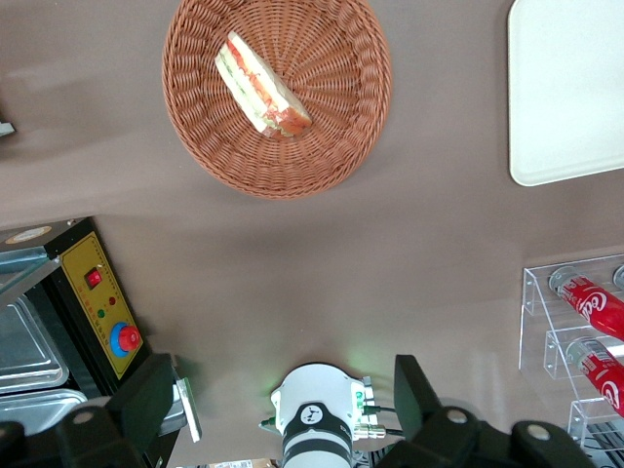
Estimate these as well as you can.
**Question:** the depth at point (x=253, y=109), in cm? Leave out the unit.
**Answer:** 43.4

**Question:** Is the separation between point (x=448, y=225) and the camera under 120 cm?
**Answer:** yes

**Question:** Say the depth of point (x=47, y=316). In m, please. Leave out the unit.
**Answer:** 0.540

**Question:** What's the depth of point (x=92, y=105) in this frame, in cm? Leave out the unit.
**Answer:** 54.4

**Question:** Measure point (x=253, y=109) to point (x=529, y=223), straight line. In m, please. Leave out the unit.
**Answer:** 0.470

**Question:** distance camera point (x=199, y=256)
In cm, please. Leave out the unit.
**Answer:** 64.5

